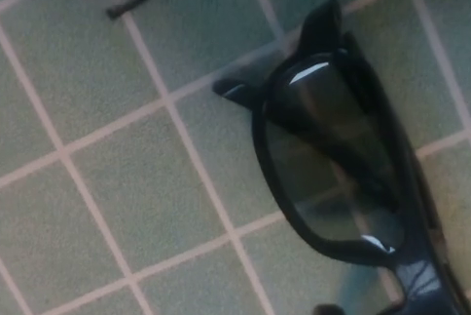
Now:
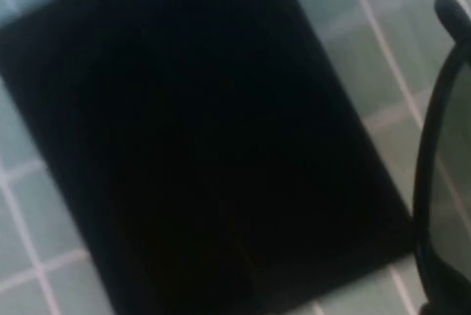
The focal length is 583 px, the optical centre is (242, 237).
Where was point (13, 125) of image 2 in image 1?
out of view
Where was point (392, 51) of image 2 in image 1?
out of view
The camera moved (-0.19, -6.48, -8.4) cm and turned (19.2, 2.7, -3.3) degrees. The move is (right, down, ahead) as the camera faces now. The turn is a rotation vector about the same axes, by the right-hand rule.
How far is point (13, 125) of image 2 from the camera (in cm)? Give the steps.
Match in image 1: out of view, so can't triangulate
Estimated depth ≈ 29.5 cm
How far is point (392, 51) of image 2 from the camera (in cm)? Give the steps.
Match in image 1: out of view, so can't triangulate
Estimated depth ≈ 28.1 cm
